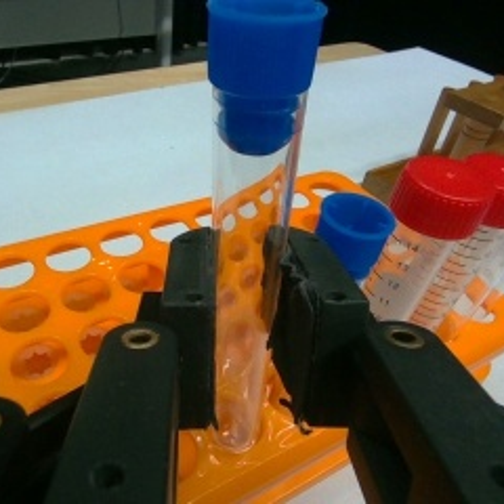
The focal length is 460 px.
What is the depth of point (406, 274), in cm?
11.5
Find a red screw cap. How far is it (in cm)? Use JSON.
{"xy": [442, 198], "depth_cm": 9.9}
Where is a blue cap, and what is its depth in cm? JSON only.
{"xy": [358, 223], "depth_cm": 8.9}
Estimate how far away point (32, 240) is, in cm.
18.8
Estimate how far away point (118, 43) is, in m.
2.18
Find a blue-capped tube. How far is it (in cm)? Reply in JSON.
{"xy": [265, 32], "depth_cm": 5.9}
